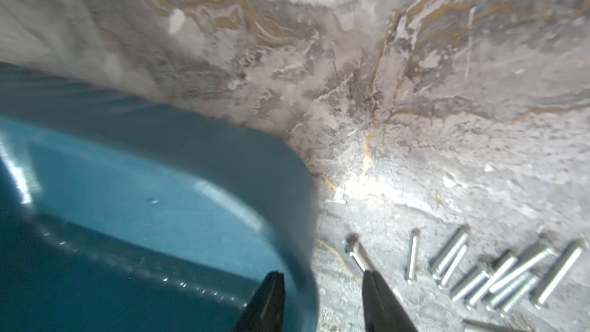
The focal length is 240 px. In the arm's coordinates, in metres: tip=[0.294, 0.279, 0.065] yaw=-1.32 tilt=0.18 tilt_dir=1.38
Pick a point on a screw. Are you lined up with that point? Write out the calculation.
Screw: pixel (572, 253)
Spot straight below the gripper: (342, 204)
Error right in the picture ≈ 0.124 m
Error up in the picture ≈ -0.014 m
Picture right, in the arm's axes = (cos(yaw), sin(yaw)) = (cos(-1.32), sin(-1.32)) = (0.248, -0.969)
Picture up, in the arm's axes = (-sin(yaw), cos(yaw)) = (0.969, 0.248)
Move = error right · picture right + error up · picture up = 0.124 · (0.248, -0.969) + (-0.014) · (0.969, 0.248) = (0.017, -0.124) m
New position = tip + move = (0.294, 0.279) + (0.017, -0.124) = (0.311, 0.155) m
Distance to move = √(0.017² + (-0.124)²) = 0.125 m
Lined up (within 0.02 m)? 0.125 ≥ 0.02, so no
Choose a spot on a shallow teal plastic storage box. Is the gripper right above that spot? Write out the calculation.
Shallow teal plastic storage box: pixel (120, 240)
Spot straight below the gripper: (342, 204)
Error right in the picture ≈ -0.169 m
Error up in the picture ≈ -0.048 m
Picture right, in the arm's axes = (cos(yaw), sin(yaw)) = (cos(-1.32), sin(-1.32)) = (0.248, -0.969)
Picture up, in the arm's axes = (-sin(yaw), cos(yaw)) = (0.969, 0.248)
Move = error right · picture right + error up · picture up = -0.169 · (0.248, -0.969) + (-0.048) · (0.969, 0.248) = (-0.088, 0.152) m
New position = tip + move = (0.294, 0.279) + (-0.088, 0.152) = (0.206, 0.431) m
Distance to move = √((-0.088)² + 0.152²) = 0.176 m
Lined up (within 0.02 m)? 0.176 ≥ 0.02, so no
